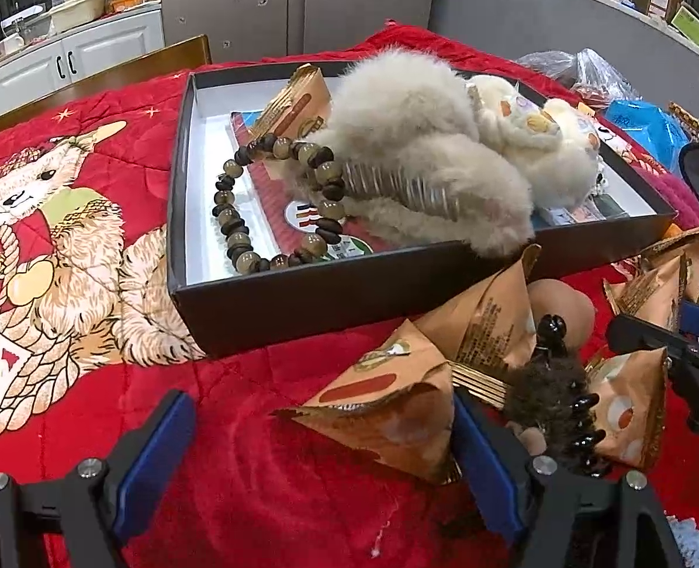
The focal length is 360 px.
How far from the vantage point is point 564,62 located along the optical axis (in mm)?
481

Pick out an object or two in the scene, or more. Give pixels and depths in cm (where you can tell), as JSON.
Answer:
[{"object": "black box", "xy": [327, 301], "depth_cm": 11.5}, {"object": "bead bracelet", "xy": [257, 195]}, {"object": "tan snack packet", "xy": [386, 418], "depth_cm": 9.5}, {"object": "grey fluffy hair clip", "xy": [415, 160], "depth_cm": 11.0}]

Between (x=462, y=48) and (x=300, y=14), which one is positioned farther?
(x=300, y=14)

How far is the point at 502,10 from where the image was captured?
76.9 centimetres

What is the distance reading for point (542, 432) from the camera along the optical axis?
0.09 m

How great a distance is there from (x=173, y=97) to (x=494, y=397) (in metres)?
0.33

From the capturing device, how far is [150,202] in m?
0.17

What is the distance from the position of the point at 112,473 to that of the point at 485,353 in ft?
0.38

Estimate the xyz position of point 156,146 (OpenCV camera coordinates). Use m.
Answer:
(-0.130, -0.096, 0.209)

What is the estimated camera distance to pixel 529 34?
73.1 centimetres

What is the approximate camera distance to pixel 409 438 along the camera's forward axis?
3.74 inches

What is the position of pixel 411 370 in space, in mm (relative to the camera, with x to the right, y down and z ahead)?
(17, 24, 96)

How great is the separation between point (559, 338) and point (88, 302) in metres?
0.18

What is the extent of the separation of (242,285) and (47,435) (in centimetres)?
9.7

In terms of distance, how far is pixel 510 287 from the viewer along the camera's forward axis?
106 mm

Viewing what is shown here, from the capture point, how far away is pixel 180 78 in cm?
29.2

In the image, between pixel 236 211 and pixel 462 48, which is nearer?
pixel 236 211
